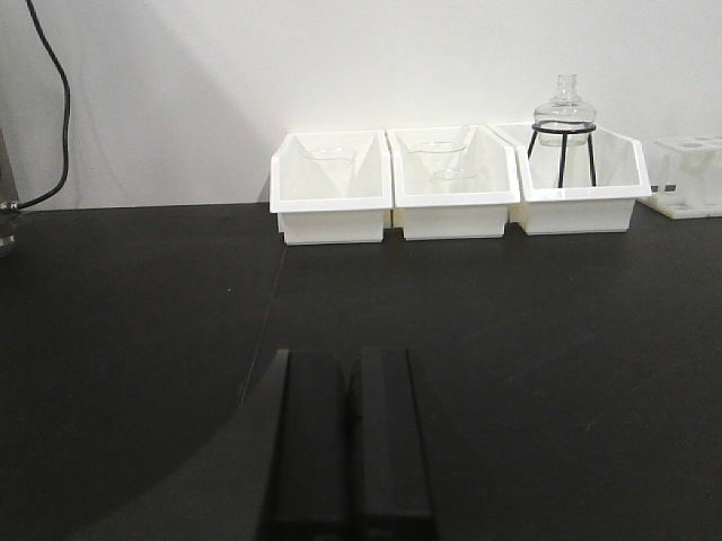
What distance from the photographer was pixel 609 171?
0.75m

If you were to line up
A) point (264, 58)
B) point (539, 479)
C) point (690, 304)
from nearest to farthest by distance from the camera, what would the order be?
point (539, 479) < point (690, 304) < point (264, 58)

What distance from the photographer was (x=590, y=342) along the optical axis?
48.1 centimetres

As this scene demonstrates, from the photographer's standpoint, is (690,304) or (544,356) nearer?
(544,356)

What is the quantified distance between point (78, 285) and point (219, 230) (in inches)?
8.32

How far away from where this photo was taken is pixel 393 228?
2.504ft

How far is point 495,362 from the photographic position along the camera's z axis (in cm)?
45.7

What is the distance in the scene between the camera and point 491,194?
68.3cm

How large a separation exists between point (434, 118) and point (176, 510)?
0.86 metres

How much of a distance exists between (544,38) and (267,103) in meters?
0.42

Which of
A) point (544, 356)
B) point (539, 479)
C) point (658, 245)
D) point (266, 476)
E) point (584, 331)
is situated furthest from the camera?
point (658, 245)

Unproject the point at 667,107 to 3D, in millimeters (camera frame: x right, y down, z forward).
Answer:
(494, -215, 865)

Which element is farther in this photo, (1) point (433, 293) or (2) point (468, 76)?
(2) point (468, 76)

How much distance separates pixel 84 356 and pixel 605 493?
0.42 meters

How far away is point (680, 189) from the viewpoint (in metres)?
0.79

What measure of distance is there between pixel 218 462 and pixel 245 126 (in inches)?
33.20

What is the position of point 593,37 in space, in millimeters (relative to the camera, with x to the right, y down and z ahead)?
(364, -308, 826)

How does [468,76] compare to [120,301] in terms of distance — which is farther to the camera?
[468,76]

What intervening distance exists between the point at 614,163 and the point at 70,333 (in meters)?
0.68

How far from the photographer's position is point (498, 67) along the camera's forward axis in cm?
84.3

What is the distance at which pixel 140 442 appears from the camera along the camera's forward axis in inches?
15.22

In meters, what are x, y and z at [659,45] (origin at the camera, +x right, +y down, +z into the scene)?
(0.463, -0.298, 0.830)

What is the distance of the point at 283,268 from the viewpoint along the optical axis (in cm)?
66.0
